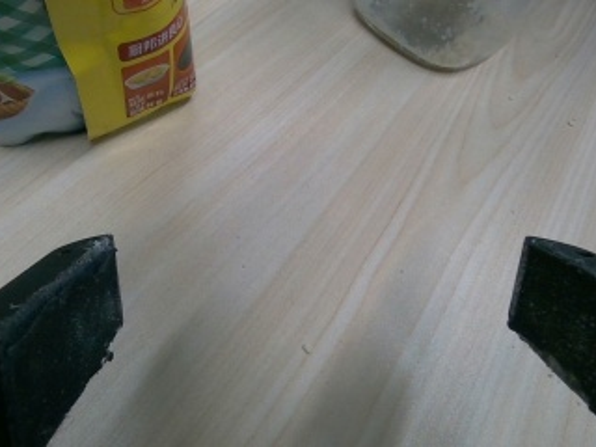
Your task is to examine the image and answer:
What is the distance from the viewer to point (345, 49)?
19.3 cm

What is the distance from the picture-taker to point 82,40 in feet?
0.329

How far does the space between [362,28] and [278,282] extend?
0.144m

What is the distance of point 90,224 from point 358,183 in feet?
0.311

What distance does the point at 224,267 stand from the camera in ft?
0.418

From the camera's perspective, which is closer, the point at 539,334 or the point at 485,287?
the point at 539,334

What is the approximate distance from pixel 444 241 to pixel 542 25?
0.168m

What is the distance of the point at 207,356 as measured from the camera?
113mm

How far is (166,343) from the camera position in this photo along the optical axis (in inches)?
4.45

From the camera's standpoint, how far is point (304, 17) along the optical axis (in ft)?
0.661

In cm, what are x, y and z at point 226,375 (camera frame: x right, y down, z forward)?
(-2.0, 4.2, 11.1)

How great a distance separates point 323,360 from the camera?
0.386ft

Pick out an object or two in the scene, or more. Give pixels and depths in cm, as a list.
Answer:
- pouch [127, 64]: 11.6 cm

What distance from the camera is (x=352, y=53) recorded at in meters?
0.193

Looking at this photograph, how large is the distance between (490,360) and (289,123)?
110 millimetres

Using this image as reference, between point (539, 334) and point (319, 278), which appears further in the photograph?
point (319, 278)

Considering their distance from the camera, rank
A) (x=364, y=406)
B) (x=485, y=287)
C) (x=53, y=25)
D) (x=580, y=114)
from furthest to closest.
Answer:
(x=580, y=114) > (x=485, y=287) > (x=364, y=406) > (x=53, y=25)

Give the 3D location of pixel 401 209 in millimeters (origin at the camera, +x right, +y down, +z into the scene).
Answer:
(38, -5, 150)
